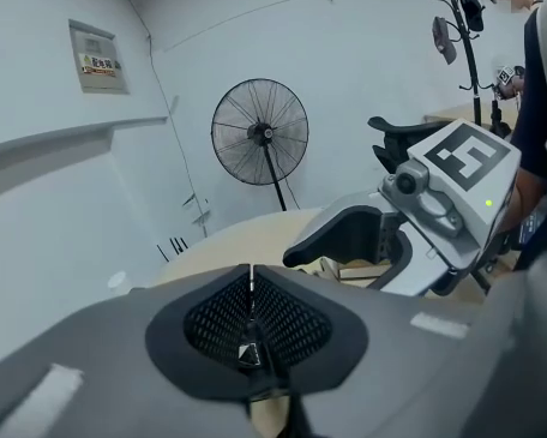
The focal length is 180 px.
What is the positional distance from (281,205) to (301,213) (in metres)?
0.81

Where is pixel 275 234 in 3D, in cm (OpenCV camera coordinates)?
(0.7, 5.8, 67.6)

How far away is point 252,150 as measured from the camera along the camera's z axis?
1243mm

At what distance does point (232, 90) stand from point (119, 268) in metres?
1.30

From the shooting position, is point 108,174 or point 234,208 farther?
point 234,208

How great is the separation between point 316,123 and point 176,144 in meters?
1.23

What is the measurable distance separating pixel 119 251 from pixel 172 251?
439mm

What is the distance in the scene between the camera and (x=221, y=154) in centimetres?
118.8

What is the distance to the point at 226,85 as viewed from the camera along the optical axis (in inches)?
46.60

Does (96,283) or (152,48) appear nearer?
(96,283)

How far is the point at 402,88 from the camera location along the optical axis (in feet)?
4.02

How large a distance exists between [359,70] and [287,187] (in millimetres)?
1238

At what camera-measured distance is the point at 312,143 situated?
1.47 meters

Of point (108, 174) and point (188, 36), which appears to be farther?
point (188, 36)

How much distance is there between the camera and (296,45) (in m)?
1.06

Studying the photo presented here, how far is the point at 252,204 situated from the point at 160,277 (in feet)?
3.83

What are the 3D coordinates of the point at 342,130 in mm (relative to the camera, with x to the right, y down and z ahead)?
(623, -746, 1420)

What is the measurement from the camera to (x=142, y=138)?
3.261 ft

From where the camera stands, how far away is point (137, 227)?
3.240 ft

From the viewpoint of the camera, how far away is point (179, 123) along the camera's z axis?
1.28 metres

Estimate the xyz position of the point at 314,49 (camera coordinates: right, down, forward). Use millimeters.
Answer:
(396, -1356, 1082)
